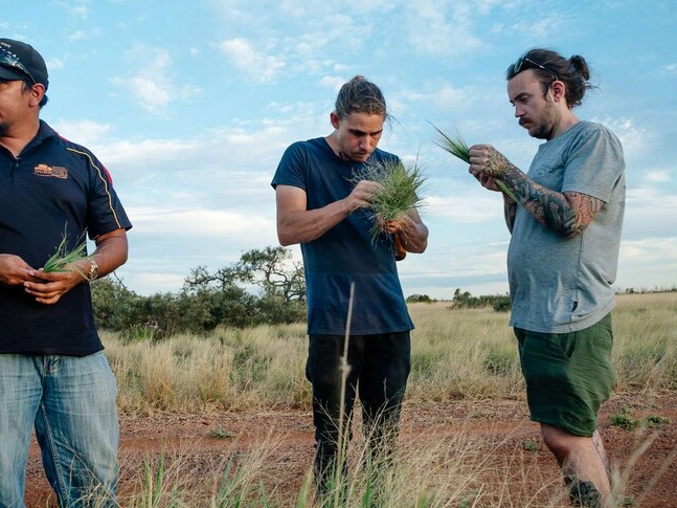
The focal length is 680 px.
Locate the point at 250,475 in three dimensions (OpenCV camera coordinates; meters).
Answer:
(-0.39, 0.98, 3.00)

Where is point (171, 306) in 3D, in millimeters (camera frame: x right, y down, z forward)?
(-3762, 1177, 15107)

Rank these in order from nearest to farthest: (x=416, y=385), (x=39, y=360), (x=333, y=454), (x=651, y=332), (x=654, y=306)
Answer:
1. (x=39, y=360)
2. (x=333, y=454)
3. (x=416, y=385)
4. (x=651, y=332)
5. (x=654, y=306)

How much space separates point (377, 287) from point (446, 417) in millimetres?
4029

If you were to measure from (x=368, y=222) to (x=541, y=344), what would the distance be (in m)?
1.11

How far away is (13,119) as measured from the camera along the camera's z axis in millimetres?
2981

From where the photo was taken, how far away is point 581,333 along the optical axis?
119 inches

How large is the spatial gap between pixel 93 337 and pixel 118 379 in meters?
5.46

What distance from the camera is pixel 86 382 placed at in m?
2.93

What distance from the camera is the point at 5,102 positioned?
2.95m

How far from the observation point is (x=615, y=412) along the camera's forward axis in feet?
25.3

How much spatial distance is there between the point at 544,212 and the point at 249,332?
40.6 ft

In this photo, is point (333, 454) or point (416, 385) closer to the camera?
point (333, 454)

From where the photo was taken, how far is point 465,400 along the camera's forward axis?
27.3 ft

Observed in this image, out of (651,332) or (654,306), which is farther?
(654,306)

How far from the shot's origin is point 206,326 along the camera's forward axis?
16.3 metres

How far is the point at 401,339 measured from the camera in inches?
142

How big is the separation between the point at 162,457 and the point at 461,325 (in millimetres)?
15521

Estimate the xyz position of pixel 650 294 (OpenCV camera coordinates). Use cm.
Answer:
(1852, 243, 4148)

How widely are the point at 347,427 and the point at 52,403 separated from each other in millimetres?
1303

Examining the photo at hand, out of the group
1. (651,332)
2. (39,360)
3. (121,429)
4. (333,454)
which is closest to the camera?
(39,360)

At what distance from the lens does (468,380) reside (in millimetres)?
8737

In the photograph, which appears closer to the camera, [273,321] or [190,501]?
[190,501]
